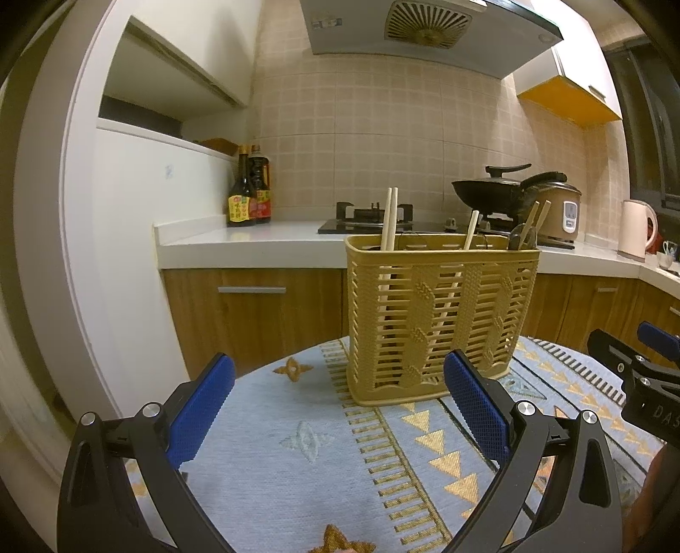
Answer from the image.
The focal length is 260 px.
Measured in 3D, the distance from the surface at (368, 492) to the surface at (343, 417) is three inches.
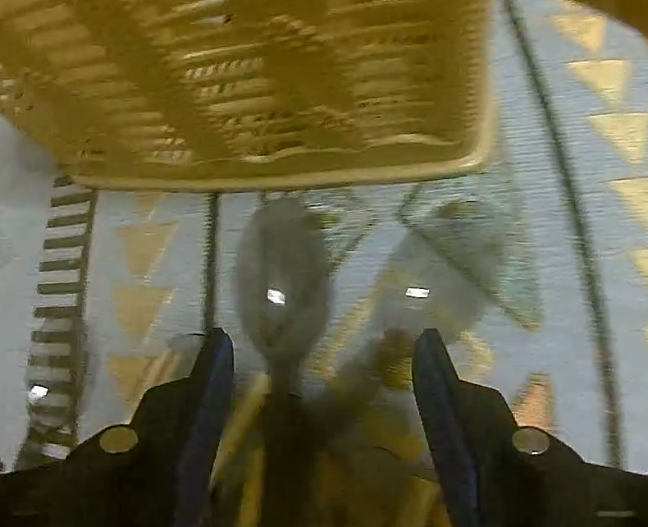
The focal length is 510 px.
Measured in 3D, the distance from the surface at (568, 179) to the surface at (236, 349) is six inches.
